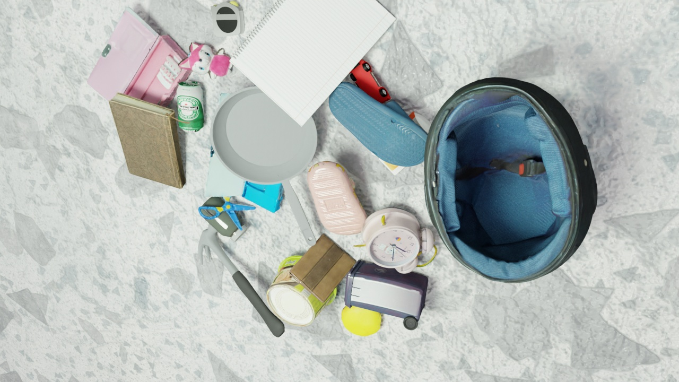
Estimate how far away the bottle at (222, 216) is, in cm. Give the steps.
Edge pixels: (198, 210), (247, 227)
True size ≈ 12.0 cm
Size in pixels = √((247 - 198)² + (227 - 210)²) = 52 px
Focal length ≈ 490 px
Distance = focal length · true size / size in pixels = 490 · 12.0 / 52 = 113.1 cm
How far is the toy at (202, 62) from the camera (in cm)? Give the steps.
Edge pixels: (189, 54), (232, 68)
True size ≈ 9.0 cm
Size in pixels = √((232 - 189)² + (68 - 54)²) = 45 px
Distance = focal length · true size / size in pixels = 490 · 9.0 / 45 = 98.0 cm
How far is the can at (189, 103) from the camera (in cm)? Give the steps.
Edge pixels: (189, 80), (190, 131)
True size ≈ 10.7 cm
Size in pixels = √((190 - 189)² + (131 - 80)²) = 51 px
Distance = focal length · true size / size in pixels = 490 · 10.7 / 51 = 102.8 cm
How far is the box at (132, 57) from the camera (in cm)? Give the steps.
Edge pixels: (105, 46), (174, 94)
True size ≈ 18.4 cm
Size in pixels = √((174 - 105)² + (94 - 46)²) = 84 px
Distance = focal length · true size / size in pixels = 490 · 18.4 / 84 = 107.3 cm
